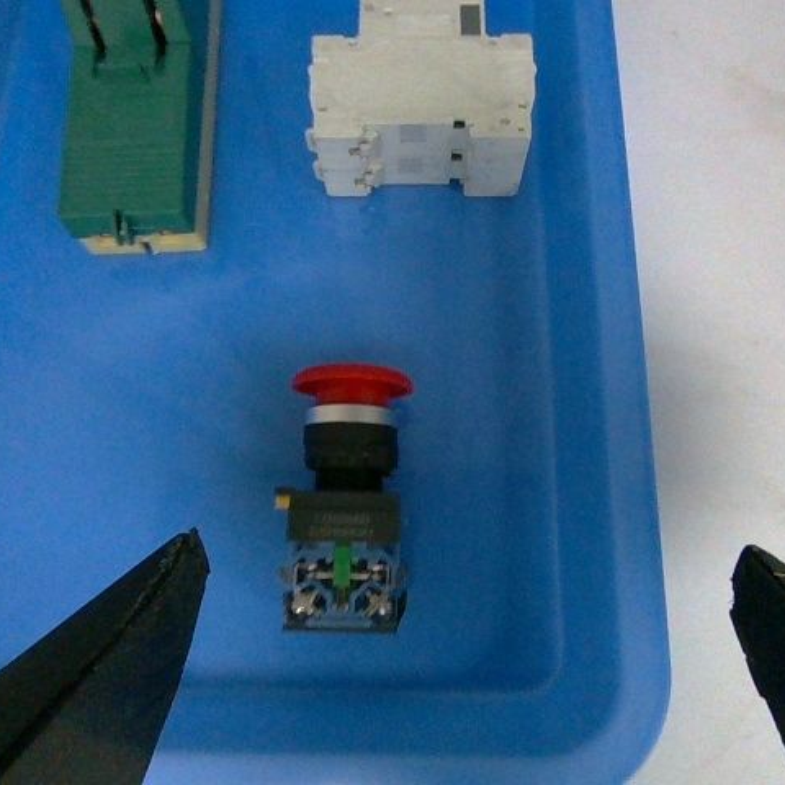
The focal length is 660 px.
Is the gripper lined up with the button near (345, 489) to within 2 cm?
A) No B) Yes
A)
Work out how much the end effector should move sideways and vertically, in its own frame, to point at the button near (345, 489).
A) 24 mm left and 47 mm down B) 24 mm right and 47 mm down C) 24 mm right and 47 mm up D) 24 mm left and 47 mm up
A)
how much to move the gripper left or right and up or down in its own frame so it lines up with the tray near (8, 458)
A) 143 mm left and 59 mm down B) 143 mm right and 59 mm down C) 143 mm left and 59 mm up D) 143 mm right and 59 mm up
A)
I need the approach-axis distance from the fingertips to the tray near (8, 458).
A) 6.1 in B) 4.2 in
B)
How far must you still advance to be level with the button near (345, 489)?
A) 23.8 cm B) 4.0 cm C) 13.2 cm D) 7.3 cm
D)
